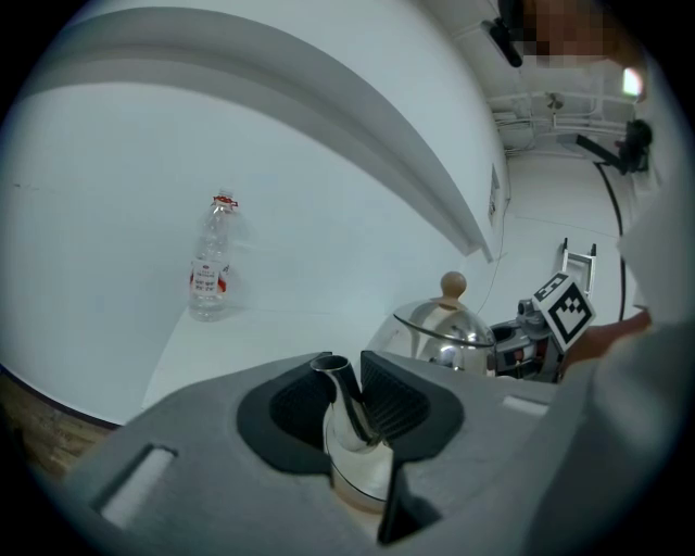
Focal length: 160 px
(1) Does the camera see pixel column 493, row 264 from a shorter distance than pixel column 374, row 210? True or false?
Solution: false
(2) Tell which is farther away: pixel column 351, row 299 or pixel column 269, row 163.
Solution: Of pixel column 351, row 299 and pixel column 269, row 163, the more remote from the camera is pixel column 351, row 299.
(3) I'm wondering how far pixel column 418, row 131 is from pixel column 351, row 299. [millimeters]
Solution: Measured in 3D, the distance from pixel column 351, row 299 to pixel column 418, row 131 is 654 mm.
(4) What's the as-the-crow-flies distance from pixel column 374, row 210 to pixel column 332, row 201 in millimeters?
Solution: Measured in 3D, the distance from pixel column 374, row 210 to pixel column 332, row 201 is 176 mm.
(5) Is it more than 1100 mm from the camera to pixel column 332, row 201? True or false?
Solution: false
